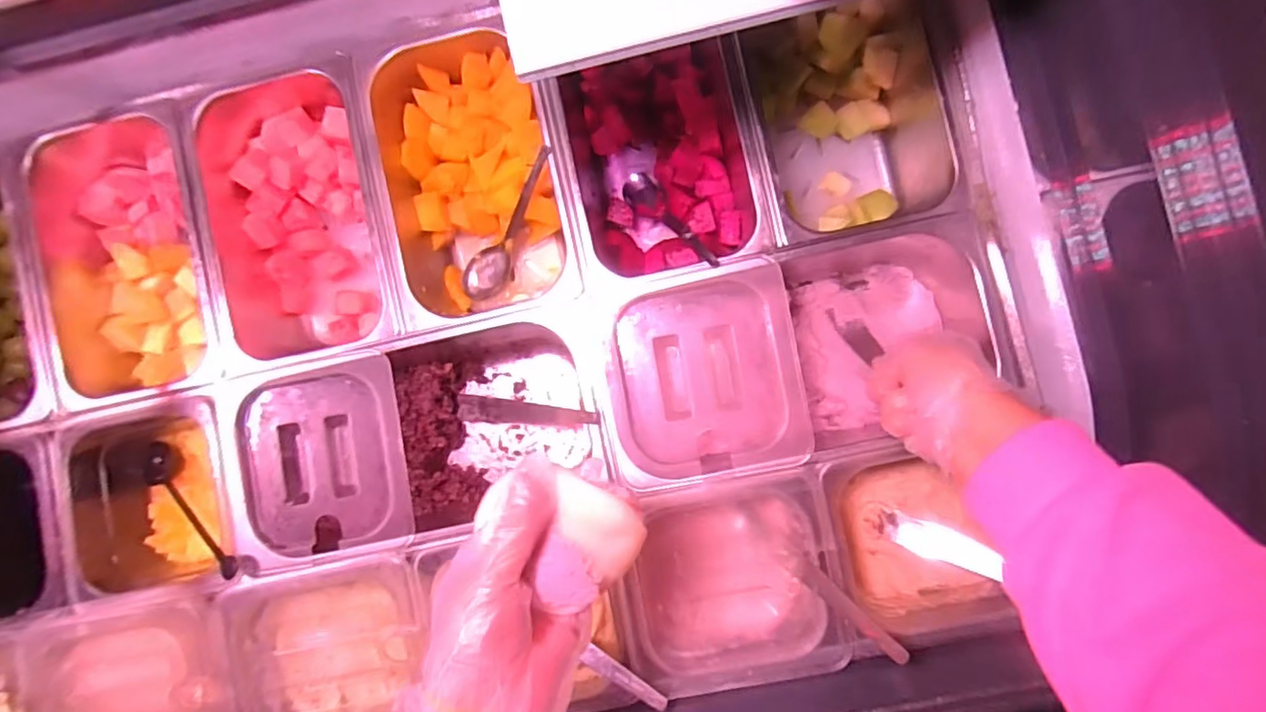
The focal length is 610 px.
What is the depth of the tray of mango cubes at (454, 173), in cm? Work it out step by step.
Opposite edges: (438, 39), (494, 309)
True size across the line of sight ≈ 26.5 cm
Size in the image = √((494 - 438)² + (309 - 39)²) = 276 px
Distance = focal length × true size / size in the image = 610 × 26.5 / 276 = 58.6 cm
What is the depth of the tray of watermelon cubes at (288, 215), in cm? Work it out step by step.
Opposite edges: (259, 84), (314, 349)
True size across the line of sight ≈ 26.1 cm
Size in the image = √((314 - 259)² + (349 - 84)²) = 271 px
Distance = focal length × true size / size in the image = 610 × 26.1 / 271 = 58.7 cm
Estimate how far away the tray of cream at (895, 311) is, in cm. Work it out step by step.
Opposite edges: (835, 246), (876, 439)
True size across the line of sight ≈ 17.4 cm
Size in the image = √((876 - 835)² + (439 - 246)²) = 197 px
Distance = focal length × true size / size in the image = 610 × 17.4 / 197 = 53.9 cm
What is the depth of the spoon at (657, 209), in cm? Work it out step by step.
Opposite edges: (635, 173), (711, 267)
True size across the line of sight ≈ 11.1 cm
Size in the image = √((711 - 635)² + (267 - 173)²) = 121 px
Distance = focal length × true size / size in the image = 610 × 11.1 / 121 = 56.0 cm
